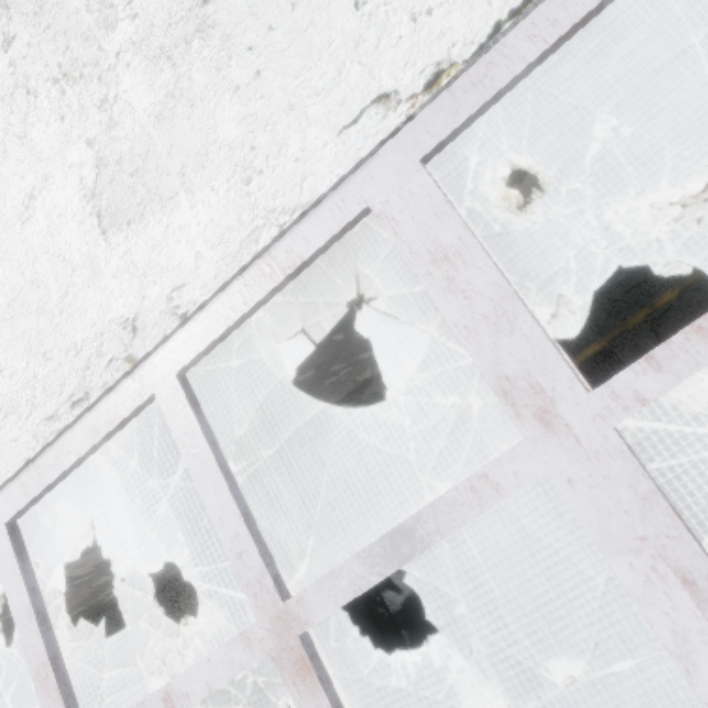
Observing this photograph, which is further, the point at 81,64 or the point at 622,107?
the point at 622,107

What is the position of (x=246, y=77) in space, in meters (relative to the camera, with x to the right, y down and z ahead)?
(-0.47, -1.22, 2.56)

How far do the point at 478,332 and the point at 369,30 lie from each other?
4.21 ft

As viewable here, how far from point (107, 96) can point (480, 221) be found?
626 centimetres

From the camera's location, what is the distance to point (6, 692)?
16941 millimetres

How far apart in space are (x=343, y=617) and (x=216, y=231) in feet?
44.6

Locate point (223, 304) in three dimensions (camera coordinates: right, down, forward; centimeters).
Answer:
(-55, -23, 265)

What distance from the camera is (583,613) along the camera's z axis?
808 cm

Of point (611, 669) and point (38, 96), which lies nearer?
point (38, 96)

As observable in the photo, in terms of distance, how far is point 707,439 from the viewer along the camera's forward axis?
56.5 feet

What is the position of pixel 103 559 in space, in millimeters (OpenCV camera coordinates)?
(-5175, 4204, 14127)

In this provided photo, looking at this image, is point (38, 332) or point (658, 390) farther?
point (38, 332)

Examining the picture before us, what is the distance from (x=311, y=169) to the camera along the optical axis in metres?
2.39

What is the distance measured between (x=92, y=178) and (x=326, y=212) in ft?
4.44

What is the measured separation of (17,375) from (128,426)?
69 centimetres

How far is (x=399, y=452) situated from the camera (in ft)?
73.2

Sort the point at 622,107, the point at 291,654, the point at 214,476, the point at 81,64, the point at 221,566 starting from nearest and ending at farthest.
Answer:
the point at 291,654 → the point at 214,476 → the point at 81,64 → the point at 622,107 → the point at 221,566

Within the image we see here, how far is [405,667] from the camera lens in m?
14.4

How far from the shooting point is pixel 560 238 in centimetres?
1132

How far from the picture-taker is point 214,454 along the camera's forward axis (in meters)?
2.68

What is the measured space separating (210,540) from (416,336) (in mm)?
10900

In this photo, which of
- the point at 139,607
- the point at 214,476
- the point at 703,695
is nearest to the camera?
the point at 703,695

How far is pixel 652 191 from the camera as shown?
1188cm
